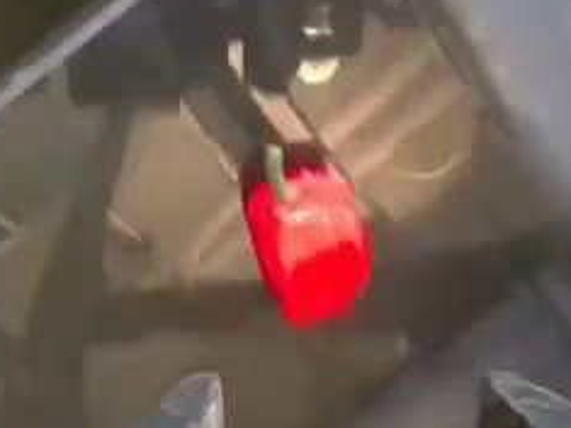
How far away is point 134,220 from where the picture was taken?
18.8 centimetres

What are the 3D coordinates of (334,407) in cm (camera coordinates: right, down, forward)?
(1.4, 5.5, 21.9)

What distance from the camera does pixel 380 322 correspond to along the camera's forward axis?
20.8 centimetres

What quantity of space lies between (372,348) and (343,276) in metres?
0.04

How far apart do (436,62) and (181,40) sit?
0.06 metres

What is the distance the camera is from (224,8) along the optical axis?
17.0 centimetres

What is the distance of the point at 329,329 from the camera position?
0.21 metres

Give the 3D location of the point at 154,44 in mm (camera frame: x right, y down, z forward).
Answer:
(-28, -36, 172)

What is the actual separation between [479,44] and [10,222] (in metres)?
0.12

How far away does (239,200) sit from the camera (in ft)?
0.62

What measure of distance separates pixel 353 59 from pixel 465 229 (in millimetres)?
53

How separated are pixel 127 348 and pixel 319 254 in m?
0.06

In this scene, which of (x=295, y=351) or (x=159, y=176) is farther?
(x=295, y=351)

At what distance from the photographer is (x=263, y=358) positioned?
209mm

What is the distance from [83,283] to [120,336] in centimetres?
1.8

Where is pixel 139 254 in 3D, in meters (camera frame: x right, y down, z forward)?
(-0.035, 0.010, 0.192)

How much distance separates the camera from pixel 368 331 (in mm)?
209

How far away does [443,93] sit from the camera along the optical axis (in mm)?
184

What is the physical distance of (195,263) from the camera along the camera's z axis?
194 mm
